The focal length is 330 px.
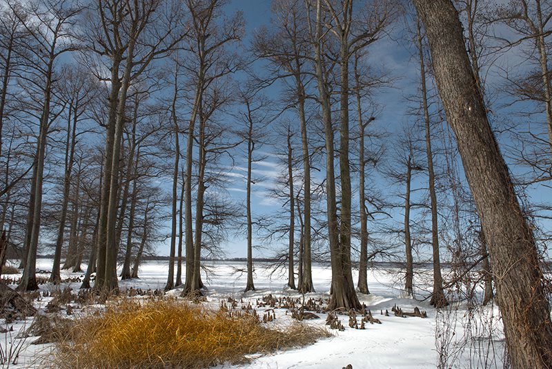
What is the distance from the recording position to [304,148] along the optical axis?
52.4 ft

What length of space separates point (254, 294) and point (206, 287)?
11.3ft

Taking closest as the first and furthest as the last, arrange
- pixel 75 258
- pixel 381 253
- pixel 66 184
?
pixel 381 253, pixel 66 184, pixel 75 258

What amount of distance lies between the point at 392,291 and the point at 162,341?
14.8 m

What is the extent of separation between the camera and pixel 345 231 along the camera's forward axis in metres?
9.31

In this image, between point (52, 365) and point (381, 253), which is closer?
point (52, 365)

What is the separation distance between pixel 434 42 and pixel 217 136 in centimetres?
1156

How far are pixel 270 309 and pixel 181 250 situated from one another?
9.97 m

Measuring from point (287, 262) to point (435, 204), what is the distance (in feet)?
26.7

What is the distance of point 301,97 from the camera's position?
10188 mm

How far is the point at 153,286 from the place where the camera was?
62.5 ft

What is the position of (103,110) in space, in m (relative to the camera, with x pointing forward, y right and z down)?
(15.75, -8.13, -3.46)

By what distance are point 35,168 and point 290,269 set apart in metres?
13.5

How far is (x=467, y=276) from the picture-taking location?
13.7 feet

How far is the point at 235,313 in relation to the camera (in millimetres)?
6086

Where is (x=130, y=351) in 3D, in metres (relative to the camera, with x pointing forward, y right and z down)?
(4.14, -1.80, 2.06)

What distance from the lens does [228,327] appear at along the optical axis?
5.06 meters

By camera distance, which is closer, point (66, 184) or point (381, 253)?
point (381, 253)

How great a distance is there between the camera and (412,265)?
1196 cm

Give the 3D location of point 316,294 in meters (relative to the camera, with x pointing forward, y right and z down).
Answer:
(13.67, 1.65, 4.49)

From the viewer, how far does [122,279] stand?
21.2 meters

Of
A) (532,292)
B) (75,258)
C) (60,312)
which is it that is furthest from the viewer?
(75,258)

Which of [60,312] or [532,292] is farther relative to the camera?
[60,312]
